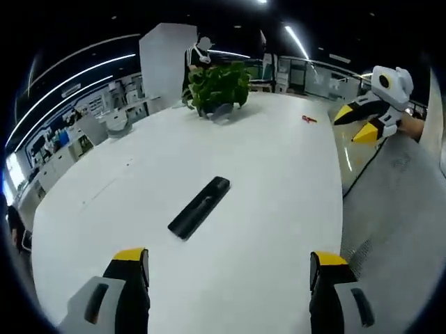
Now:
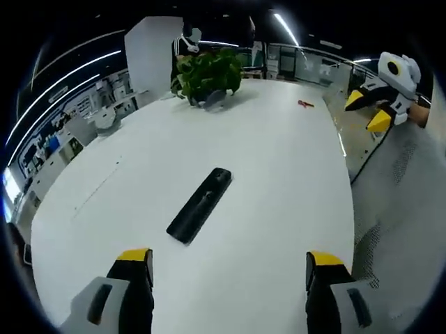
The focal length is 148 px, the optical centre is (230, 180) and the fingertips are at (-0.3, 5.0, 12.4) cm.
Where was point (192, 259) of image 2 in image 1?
[191, 254]
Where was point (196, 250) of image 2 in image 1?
[195, 246]
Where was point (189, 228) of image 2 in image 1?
[188, 226]
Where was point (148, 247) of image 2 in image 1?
[143, 247]
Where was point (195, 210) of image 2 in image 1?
[195, 212]
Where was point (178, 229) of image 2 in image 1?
[179, 226]
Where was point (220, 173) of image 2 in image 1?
[220, 181]
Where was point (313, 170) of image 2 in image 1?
[307, 181]
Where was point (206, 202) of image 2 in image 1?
[205, 205]
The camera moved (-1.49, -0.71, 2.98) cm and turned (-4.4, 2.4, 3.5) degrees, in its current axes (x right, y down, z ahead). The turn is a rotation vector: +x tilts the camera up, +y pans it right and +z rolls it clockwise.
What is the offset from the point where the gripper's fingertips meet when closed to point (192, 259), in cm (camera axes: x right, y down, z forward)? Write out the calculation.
Same point in image 1: (191, 254)
Lens distortion: large, but it has little effect on this depth
With the camera's turn undone = (191, 254) rotated by (4.4, -2.4, -3.5) degrees = (190, 243)
Shift in y = 243 - 259 = -16 px
Pixels from centre = 243 - 180 = 63 px
Depth = (focal length * move down - pixels from centre * move ahead) / shift = (148 * (-0.71) - 63 * 2.98) / (-16) = (-105.08 - 187.74) / (-16) = -292.82 / (-16) = 18.3 cm
Right of the camera: about -5.4 cm
Down from the camera: about 11.2 cm
Offset = (right, down, depth) - fingertips = (-5.4, 11.2, 18.3) - (-0.3, 5.0, 12.4) = (-5.1, 6.2, 5.9) cm
Between the fingers? no
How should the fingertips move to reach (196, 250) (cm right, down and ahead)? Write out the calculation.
Same point in image 1: (195, 246)
Lens distortion: small
With the camera's turn undone = (195, 246) rotated by (4.4, -2.4, -3.5) degrees = (193, 236)
Shift in y = 236 - 250 = -14 px
Pixels from centre = 236 - 180 = 56 px
Depth = (focal length * move down - pixels from centre * move ahead) / shift = (148 * (-0.71) - 56 * 2.98) / (-14) = (-105.08 - 166.88) / (-14) = -271.96 / (-14) = 19.4 cm
Right of the camera: about -5.0 cm
Down from the camera: about 10.2 cm
Offset = (right, down, depth) - fingertips = (-5.0, 10.2, 19.4) - (-0.3, 5.0, 12.4) = (-4.7, 5.2, 7.0) cm
Between the fingers? no
